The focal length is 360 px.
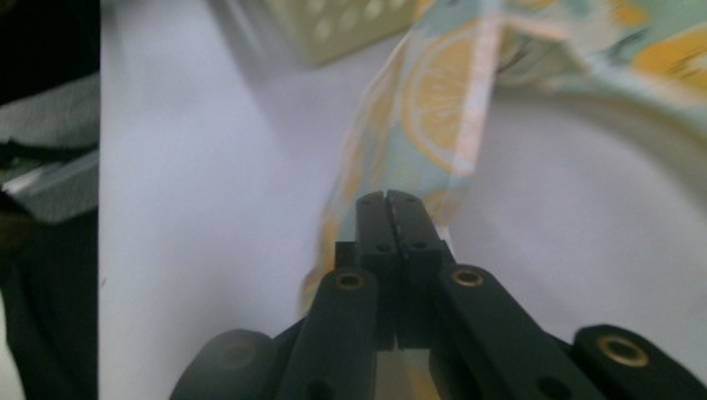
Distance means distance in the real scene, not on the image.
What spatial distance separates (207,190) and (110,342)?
0.075m

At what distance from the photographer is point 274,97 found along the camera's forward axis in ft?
0.667

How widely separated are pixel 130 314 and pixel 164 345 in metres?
0.024

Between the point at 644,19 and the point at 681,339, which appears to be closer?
the point at 681,339

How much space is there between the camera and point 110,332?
14.9 centimetres

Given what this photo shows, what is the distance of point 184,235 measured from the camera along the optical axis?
16.6 cm

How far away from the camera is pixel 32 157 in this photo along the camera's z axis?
1.279 metres

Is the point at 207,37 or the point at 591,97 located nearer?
the point at 591,97

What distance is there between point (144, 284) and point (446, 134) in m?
0.140

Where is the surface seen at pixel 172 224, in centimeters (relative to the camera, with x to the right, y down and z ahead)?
(-8.5, 1.2, 17.1)

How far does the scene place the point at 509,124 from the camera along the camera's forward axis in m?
0.160

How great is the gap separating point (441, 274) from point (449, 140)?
6.2 cm

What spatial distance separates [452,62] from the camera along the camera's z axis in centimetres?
12.7

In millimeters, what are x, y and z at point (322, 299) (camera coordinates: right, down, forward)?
(-5, 18, 64)

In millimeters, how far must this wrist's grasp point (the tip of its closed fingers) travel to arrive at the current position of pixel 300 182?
66

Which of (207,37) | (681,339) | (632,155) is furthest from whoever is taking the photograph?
(207,37)

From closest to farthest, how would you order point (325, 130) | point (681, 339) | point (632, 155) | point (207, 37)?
point (681, 339), point (632, 155), point (325, 130), point (207, 37)

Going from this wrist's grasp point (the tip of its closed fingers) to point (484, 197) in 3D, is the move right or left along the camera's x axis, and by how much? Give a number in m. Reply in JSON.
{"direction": "right", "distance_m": 0.044}

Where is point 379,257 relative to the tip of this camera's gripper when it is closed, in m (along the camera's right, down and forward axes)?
(-0.003, 0.006, -0.035)

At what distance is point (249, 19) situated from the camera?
25.4 cm

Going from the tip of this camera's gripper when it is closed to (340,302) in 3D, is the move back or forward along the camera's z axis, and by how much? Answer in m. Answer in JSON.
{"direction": "back", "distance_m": 0.049}

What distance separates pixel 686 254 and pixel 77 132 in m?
1.717

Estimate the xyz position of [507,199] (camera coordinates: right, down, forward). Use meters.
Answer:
(0.061, 0.000, 0.143)

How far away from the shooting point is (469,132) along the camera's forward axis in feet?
0.398

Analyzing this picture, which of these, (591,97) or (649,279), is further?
(591,97)

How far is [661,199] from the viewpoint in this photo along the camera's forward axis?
0.431ft

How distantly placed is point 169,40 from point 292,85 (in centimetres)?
12.3
